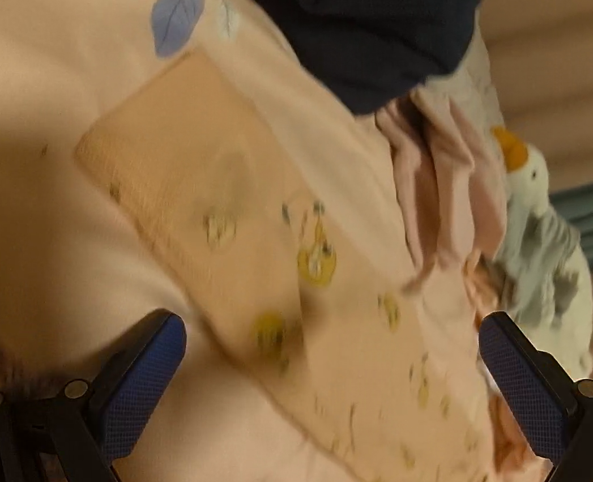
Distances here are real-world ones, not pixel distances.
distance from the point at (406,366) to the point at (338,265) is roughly 4.1 inches
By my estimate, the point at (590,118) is 32.4 inches from the camera.
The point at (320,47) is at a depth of 7.1 inches.
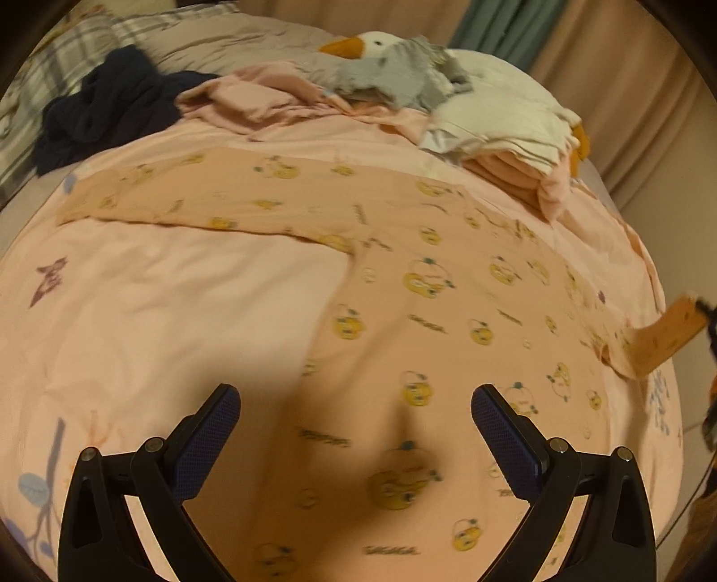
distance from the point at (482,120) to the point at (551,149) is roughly 4.9 inches
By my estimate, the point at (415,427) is 6.4 inches from the camera.
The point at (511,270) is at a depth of 11.3 inches.
